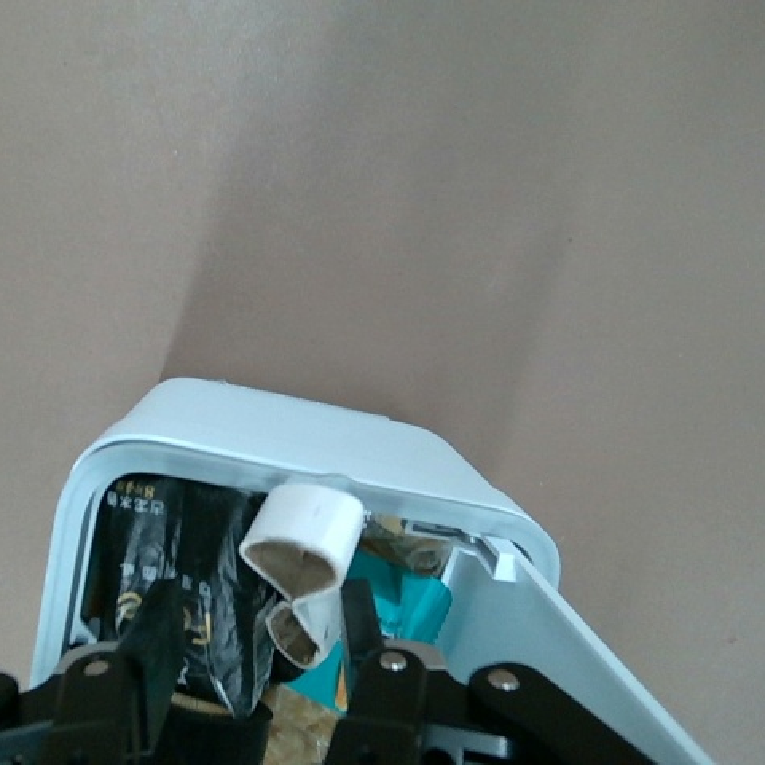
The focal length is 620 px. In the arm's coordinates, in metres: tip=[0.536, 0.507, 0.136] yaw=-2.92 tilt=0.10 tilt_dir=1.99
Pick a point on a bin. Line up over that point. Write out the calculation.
Bin: at (266, 421)
Going straight down, the gripper lands at: (260, 590)
Gap right in the image ≈ 0.000 m
Gap up in the image ≈ 0.034 m
Image right, in the arm's axes = (cos(yaw), sin(yaw)) = (cos(-2.92), sin(-2.92)) = (-0.976, -0.220)
Image up, in the arm's axes = (-sin(yaw), cos(yaw)) = (0.220, -0.976)
Move = gap right × image right + gap up × image up = 0.000 × (-0.976, -0.220) + 0.034 × (0.220, -0.976) = (0.007, -0.033) m
New position = tip + move = (0.536, 0.507) + (0.007, -0.033) = (0.543, 0.474) m
Length of the move = √(0.007² + (-0.033)²) = 0.034 m
Lined up already (within 0.02 m)? 0.034 ≥ 0.02, so no
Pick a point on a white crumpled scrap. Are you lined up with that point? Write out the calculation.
White crumpled scrap: at (305, 544)
Going straight down, the gripper lands at: (260, 590)
Gap right in the image ≈ 0.011 m
Gap up in the image ≈ 0.023 m
Image right, in the arm's axes = (cos(yaw), sin(yaw)) = (cos(-2.92), sin(-2.92)) = (-0.976, -0.220)
Image up, in the arm's axes = (-sin(yaw), cos(yaw)) = (0.220, -0.976)
Move = gap right × image right + gap up × image up = 0.011 × (-0.976, -0.220) + 0.023 × (0.220, -0.976) = (-0.006, -0.025) m
New position = tip + move = (0.536, 0.507) + (-0.006, -0.025) = (0.530, 0.482) m
Length of the move = √((-0.006)² + (-0.025)²) = 0.026 m
Lined up (within 0.02 m)? 0.026 ≥ 0.02, so no
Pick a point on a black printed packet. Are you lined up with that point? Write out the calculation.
Black printed packet: at (177, 564)
Going straight down, the gripper lands at: (260, 590)
Gap right in the image ≈ -0.023 m
Gap up in the image ≈ 0.008 m
Image right, in the arm's axes = (cos(yaw), sin(yaw)) = (cos(-2.92), sin(-2.92)) = (-0.976, -0.220)
Image up, in the arm's axes = (-sin(yaw), cos(yaw)) = (0.220, -0.976)
Move = gap right × image right + gap up × image up = -0.023 × (-0.976, -0.220) + 0.008 × (0.220, -0.976) = (0.024, -0.003) m
New position = tip + move = (0.536, 0.507) + (0.024, -0.003) = (0.560, 0.504) m
Length of the move = √(0.024² + (-0.003)²) = 0.024 m
Lined up (within 0.02 m)? 0.024 ≥ 0.02, so no
